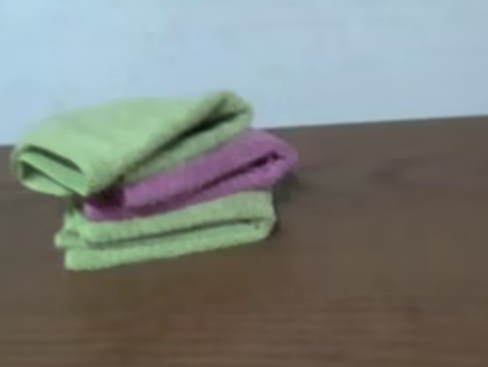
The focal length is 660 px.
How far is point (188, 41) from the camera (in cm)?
64.1
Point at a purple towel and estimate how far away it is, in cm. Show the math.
Location: (255, 156)
Opposite edges: (113, 219), (290, 146)
Apparent size = √((290 - 113)² + (219 - 146)²) = 191 px
True size ≈ 14.3 cm
Distance = focal length · true size / apparent size = 660 · 14.3 / 191 = 49.4 cm
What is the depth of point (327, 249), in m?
0.498
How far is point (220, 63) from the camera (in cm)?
65.1
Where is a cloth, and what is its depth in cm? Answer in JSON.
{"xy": [111, 144], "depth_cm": 44.3}
